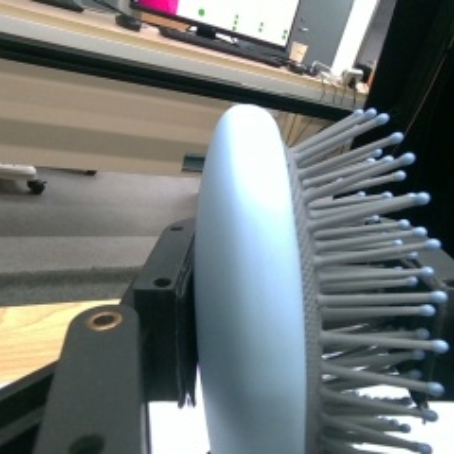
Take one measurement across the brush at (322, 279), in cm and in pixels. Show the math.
Actual size ≈ 4.5 cm
Endpoints: (195, 279), (419, 279)
Size in the image = 419 - 195 = 224 px
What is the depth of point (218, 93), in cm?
97.1
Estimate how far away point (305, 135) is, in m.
1.52
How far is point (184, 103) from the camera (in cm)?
127.0
